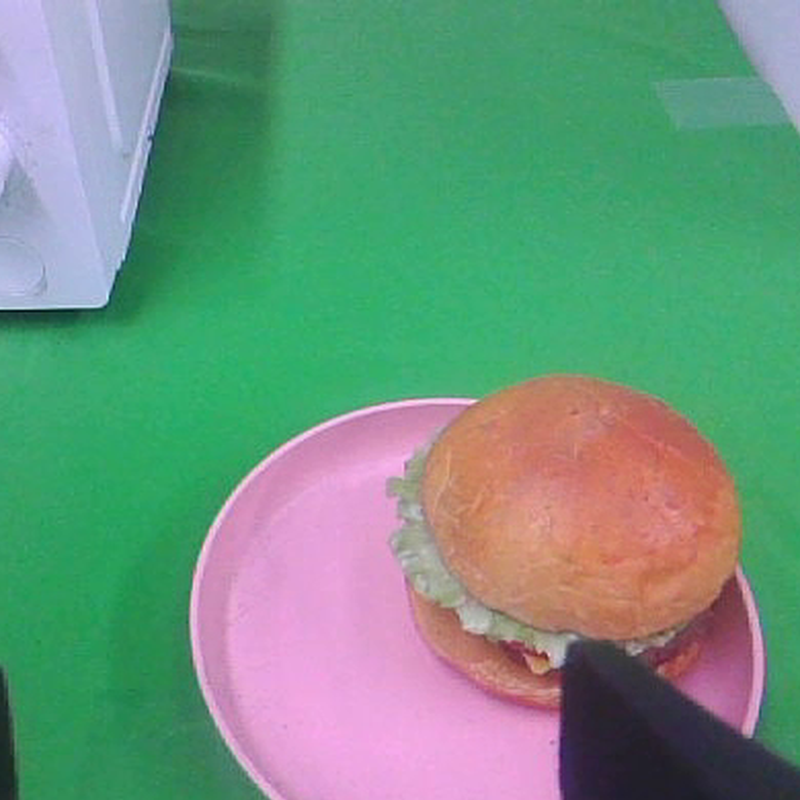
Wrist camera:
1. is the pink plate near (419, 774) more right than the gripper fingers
Yes
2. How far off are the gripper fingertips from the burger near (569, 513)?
That's about 23 cm.
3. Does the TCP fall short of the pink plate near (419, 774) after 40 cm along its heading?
No
